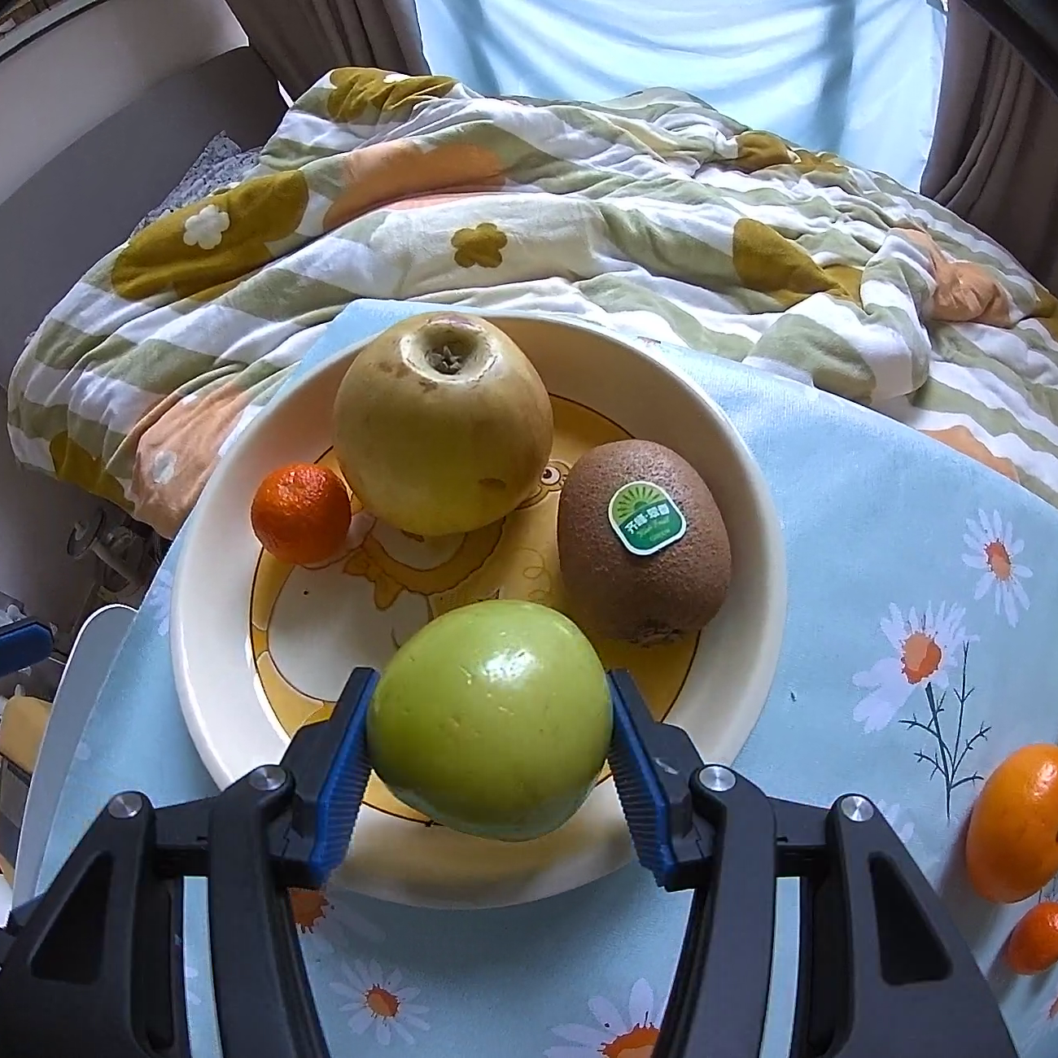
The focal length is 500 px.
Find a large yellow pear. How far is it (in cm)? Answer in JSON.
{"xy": [442, 424], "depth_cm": 12.9}
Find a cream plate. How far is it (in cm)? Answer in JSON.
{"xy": [202, 636], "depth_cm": 15.4}
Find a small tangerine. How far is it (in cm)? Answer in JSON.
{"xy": [301, 512], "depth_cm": 15.7}
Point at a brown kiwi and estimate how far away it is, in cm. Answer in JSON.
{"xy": [641, 542], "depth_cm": 12.3}
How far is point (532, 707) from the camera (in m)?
0.089
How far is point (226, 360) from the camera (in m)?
0.549
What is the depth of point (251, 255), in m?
0.578
